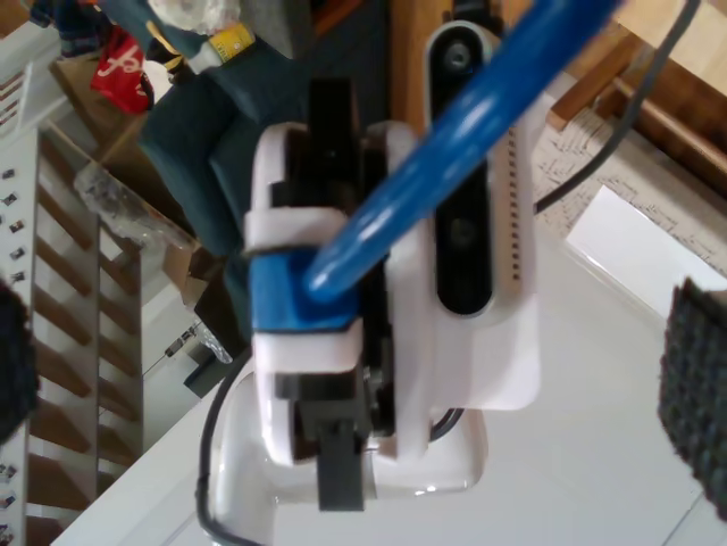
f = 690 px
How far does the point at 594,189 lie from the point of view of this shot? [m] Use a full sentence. The distance from the camera to the point at 594,189 is 1.542 meters.
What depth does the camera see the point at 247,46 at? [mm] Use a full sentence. The distance between the lens and the point at 247,46 is 2203 millimeters.
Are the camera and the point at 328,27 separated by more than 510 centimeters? no
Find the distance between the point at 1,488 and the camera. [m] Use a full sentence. Along the camera's viewing axis, the point at 1,488 is 3.520 meters out.
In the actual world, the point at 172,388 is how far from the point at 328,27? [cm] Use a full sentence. Going straight from the point at 172,388 to the point at 328,27 covers 475.5 centimeters.
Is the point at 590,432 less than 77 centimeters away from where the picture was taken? no
